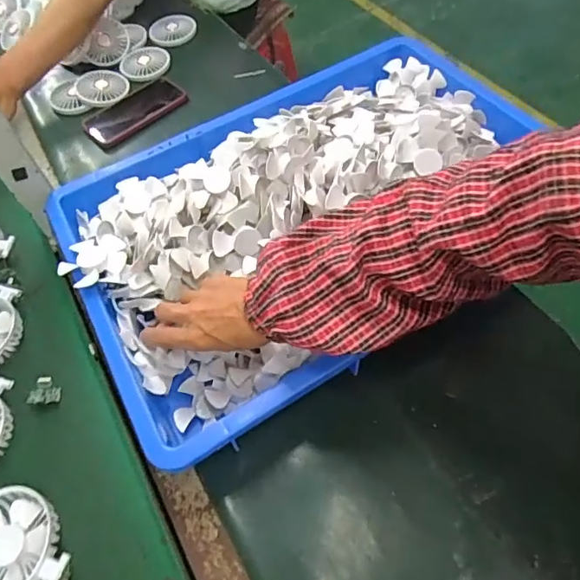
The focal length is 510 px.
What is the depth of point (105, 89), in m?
0.855
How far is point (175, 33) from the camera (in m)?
0.963
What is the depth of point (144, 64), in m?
0.903
